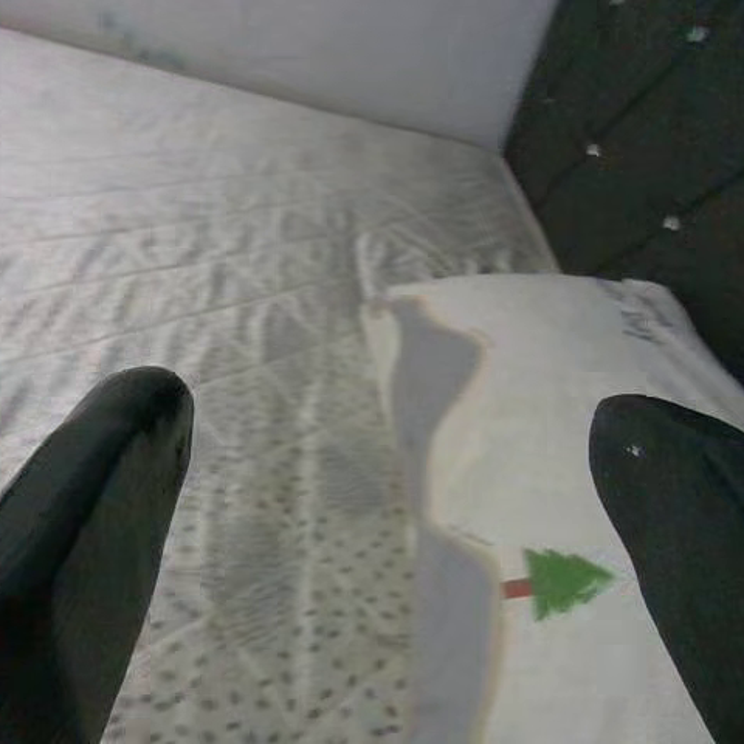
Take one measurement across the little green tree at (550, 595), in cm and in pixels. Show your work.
True size ≈ 4.2 cm
Edges: (537, 621), (573, 555)
Size in the image = √((573 − 537)² + (621 − 555)²) = 75 px
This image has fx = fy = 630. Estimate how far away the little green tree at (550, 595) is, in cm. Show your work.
Depth = focal length × true size ÷ size in the image = 630 × 4.2 ÷ 75 = 35.3 cm
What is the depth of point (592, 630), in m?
0.326
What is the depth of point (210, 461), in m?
0.524
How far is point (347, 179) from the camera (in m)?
1.028
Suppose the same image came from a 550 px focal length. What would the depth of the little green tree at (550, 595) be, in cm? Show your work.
Depth = focal length × true size ÷ size in the image = 550 × 4.2 ÷ 75 = 30.8 cm
